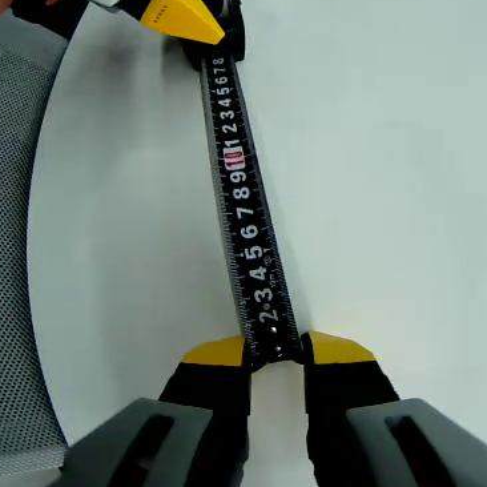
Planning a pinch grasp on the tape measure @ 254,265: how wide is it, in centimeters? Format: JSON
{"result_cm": 2}
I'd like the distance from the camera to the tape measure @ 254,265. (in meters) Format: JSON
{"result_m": 0.12}
